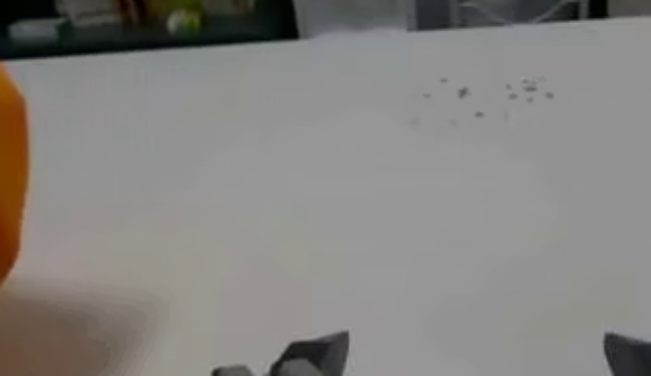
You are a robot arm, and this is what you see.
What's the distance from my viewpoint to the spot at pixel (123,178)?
493 millimetres

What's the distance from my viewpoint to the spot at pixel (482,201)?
400 millimetres

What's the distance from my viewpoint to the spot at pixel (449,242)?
371 millimetres

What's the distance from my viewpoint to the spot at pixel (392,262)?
366 millimetres

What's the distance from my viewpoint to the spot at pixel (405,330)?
319 millimetres

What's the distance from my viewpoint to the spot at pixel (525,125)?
473 millimetres

